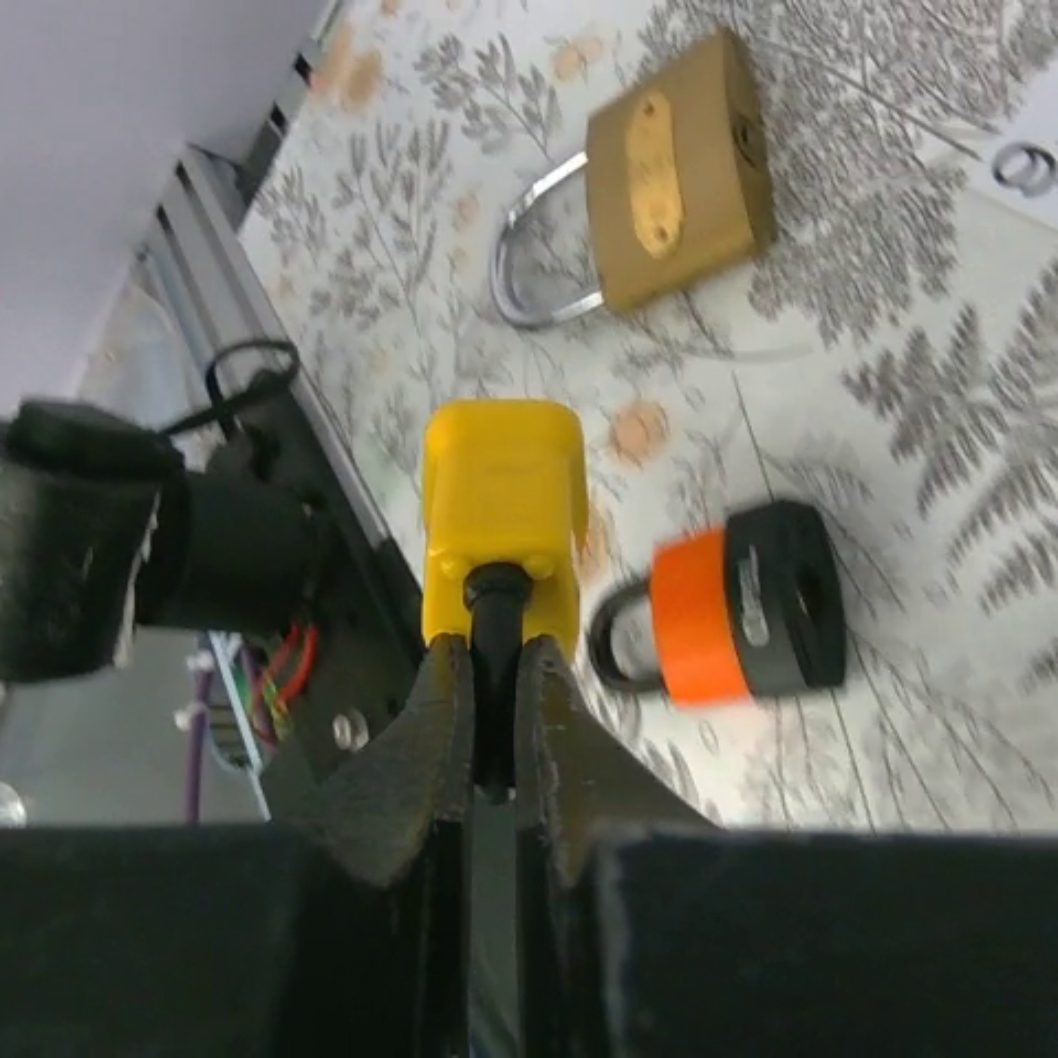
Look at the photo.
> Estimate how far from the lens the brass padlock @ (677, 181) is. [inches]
approx. 10.0 inches
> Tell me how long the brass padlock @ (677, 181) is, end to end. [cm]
approx. 10.0 centimetres
